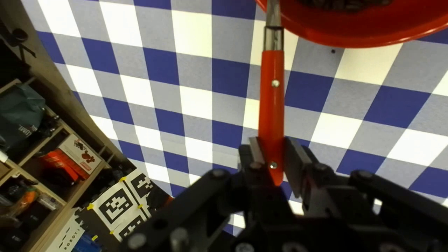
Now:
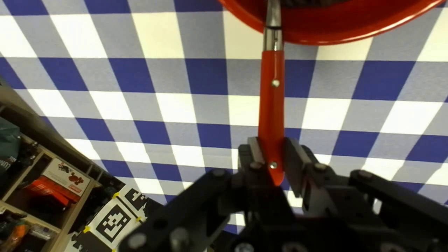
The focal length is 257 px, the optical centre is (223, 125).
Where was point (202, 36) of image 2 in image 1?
[231, 40]
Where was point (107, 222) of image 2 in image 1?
[110, 204]
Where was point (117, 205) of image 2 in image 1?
[122, 189]
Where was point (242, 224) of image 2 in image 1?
[241, 224]
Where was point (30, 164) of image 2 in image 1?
[49, 136]
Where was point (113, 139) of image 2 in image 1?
[133, 122]
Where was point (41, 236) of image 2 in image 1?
[48, 206]
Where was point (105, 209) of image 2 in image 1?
[110, 190]
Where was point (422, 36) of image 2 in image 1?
[440, 70]
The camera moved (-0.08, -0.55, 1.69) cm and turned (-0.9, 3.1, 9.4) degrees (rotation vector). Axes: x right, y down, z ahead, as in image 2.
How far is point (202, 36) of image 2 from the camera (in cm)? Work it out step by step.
In image 1: (231, 40)
Lens distortion: small
Corrected for the turn = (231, 40) rotated by (0.9, -3.1, -9.4) degrees = (203, 36)
Disparity in x = 203 - 202 = 1 px, too small to triangulate
Depth by eye ≈ 23.0 cm
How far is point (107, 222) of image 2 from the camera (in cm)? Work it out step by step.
In image 1: (110, 204)
Lens distortion: small
Corrected for the turn = (110, 204) rotated by (0.9, -3.1, -9.4) degrees = (108, 220)
Disparity in y = 220 - 222 = -2 px, too small to triangulate
Depth by eye ≈ 160.8 cm
